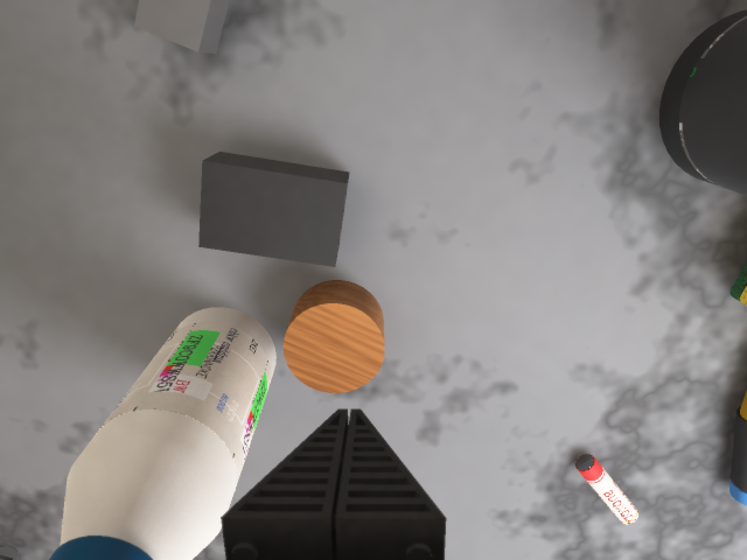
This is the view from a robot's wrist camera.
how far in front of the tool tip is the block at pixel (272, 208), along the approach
2.3in

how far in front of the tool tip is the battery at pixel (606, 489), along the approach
3.1in

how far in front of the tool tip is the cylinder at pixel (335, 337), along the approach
2.3in

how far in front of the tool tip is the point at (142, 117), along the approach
3.1in

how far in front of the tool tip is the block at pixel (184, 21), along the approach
2.2in

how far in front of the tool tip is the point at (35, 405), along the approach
3.3in

